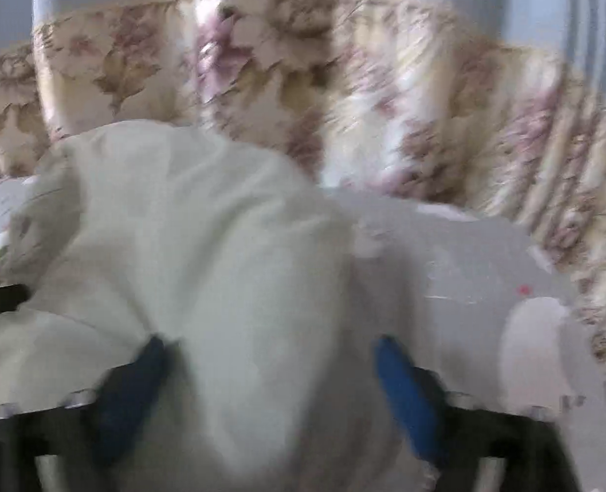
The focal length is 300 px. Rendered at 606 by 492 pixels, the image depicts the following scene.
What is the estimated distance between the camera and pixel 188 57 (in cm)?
34.8

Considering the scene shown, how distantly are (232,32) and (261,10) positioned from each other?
4.8cm

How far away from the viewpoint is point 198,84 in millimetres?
352

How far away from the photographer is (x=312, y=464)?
0.415 feet

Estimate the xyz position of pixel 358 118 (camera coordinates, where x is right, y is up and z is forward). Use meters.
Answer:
(0.083, 0.182, 0.403)

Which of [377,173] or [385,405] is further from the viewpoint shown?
[377,173]

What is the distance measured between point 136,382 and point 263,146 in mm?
396

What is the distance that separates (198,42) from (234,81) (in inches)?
3.00

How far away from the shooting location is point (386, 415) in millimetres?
151

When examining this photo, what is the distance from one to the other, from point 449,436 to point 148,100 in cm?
51.6

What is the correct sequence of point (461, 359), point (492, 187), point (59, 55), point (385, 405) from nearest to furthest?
point (385, 405) < point (461, 359) < point (59, 55) < point (492, 187)

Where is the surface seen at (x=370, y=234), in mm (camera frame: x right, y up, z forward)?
(64, 11, 281)

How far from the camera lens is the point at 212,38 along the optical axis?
29.6cm

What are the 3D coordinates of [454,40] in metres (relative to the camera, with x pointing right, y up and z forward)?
(0.190, 0.246, 0.268)

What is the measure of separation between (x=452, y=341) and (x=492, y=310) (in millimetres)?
62

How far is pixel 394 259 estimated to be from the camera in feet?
0.840

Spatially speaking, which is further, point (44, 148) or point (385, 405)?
point (44, 148)

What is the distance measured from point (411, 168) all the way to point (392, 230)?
145mm

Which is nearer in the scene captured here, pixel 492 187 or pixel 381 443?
pixel 381 443

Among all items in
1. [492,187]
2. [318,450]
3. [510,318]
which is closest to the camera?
[318,450]

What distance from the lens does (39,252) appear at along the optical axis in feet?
0.490

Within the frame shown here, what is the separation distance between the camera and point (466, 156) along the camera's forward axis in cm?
45.6

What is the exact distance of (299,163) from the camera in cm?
49.0
